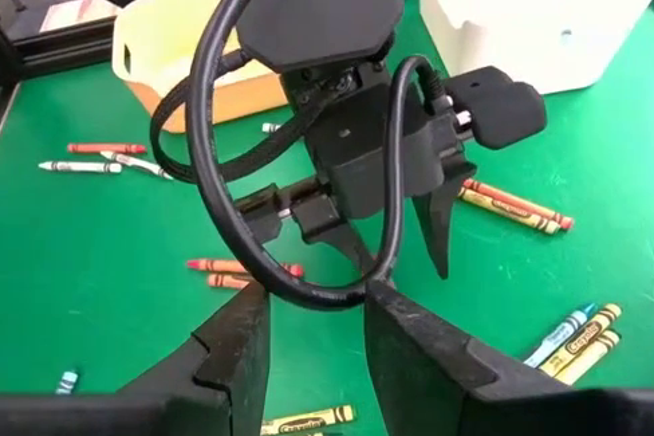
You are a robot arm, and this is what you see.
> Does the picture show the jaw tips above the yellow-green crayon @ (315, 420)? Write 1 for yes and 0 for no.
1
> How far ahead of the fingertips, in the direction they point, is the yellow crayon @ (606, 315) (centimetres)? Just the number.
13.2
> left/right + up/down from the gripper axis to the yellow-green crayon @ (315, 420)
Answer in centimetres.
0.8 to the right; 14.2 down
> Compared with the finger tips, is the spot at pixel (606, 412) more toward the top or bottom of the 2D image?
bottom
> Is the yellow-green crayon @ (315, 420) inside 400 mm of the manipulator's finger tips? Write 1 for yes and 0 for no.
1
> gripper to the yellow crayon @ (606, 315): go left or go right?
right
